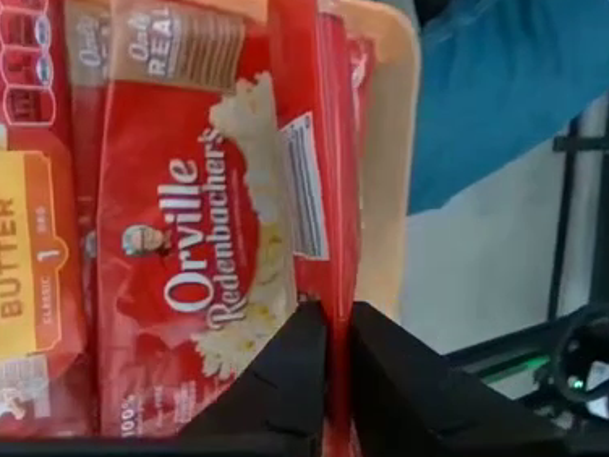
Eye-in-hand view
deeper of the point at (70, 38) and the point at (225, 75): The point at (225, 75).
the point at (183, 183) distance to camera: 17 cm.
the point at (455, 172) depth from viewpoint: 57 cm.
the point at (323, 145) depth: 10 cm.
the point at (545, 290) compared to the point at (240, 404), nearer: The point at (240, 404).
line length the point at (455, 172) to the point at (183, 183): 45 cm.
